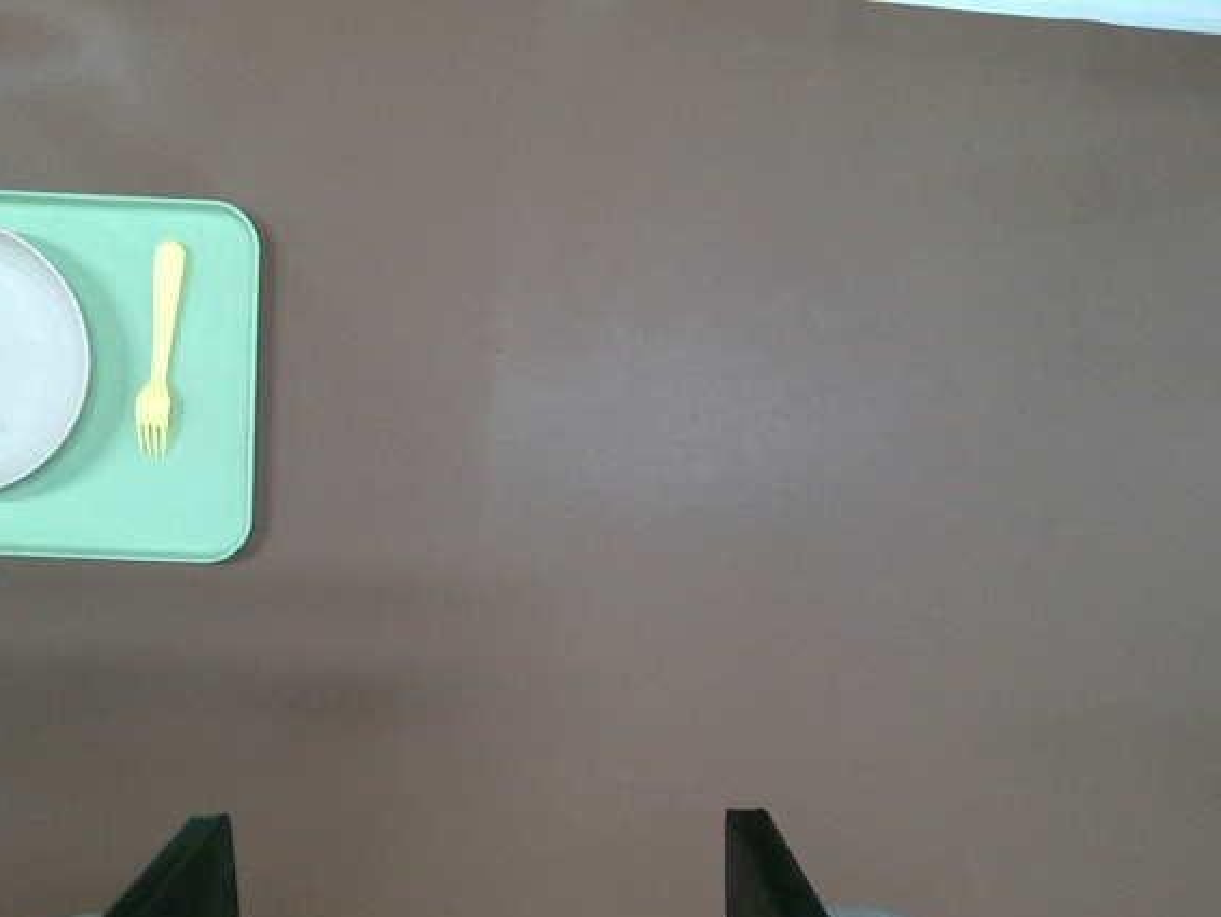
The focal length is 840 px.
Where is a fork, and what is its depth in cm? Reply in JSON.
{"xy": [169, 264], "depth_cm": 60.7}
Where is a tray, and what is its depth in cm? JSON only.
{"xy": [102, 501], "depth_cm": 61.7}
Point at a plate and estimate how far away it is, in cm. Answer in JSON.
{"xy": [1, 365], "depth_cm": 60.8}
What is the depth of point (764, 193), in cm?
61.9
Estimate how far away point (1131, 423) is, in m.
0.632
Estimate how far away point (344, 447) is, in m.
0.622
